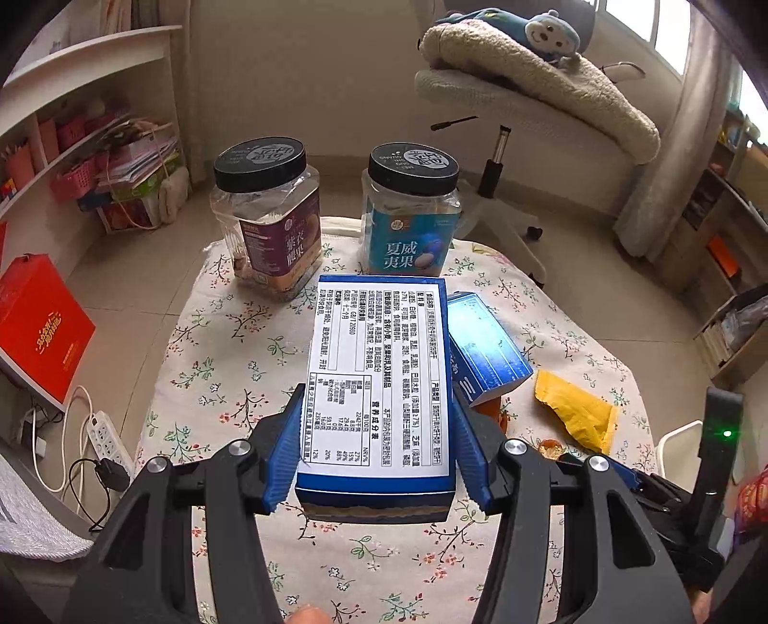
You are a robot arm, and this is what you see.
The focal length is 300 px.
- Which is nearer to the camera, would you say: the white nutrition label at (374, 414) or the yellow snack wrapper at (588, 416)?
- the white nutrition label
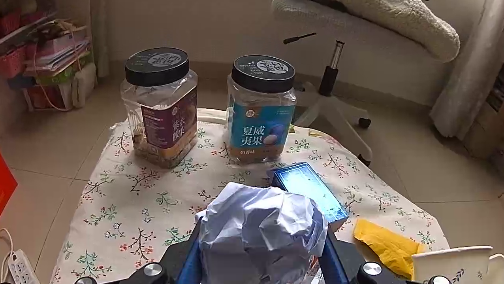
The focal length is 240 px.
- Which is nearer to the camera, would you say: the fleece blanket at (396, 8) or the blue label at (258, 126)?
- the blue label
